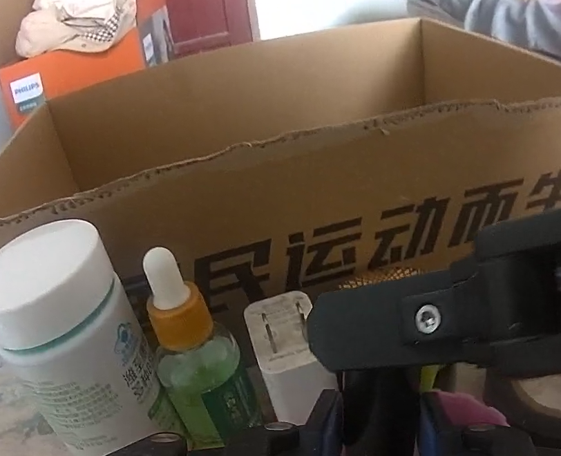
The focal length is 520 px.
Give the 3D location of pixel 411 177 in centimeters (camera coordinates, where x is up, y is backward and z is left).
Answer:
(2.1, -20.5, -5.2)

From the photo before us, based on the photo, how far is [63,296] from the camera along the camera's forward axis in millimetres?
144

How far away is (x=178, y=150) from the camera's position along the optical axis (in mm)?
391

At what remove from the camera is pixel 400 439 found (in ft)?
0.393

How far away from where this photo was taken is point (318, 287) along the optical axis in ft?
0.739

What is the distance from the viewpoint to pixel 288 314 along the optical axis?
200mm

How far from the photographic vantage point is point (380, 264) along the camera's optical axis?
22.6 centimetres

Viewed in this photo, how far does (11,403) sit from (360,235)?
0.210 meters

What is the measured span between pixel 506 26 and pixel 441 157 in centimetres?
68.6

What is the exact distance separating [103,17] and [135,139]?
0.967 m

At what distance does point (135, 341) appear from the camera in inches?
6.80

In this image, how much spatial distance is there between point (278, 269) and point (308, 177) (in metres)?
0.042

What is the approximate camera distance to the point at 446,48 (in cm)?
35.0

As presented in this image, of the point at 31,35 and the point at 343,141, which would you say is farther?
the point at 31,35

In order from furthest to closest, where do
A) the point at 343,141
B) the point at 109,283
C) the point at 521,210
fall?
the point at 521,210, the point at 343,141, the point at 109,283

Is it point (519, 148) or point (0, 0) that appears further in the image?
point (0, 0)

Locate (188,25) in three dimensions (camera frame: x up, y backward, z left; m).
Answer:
(0.792, -1.923, 0.384)

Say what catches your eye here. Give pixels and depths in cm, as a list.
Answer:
- smooth white plastic bottle (62, 339): 14.8 cm
- glossy black cylinder (376, 436): 11.9 cm
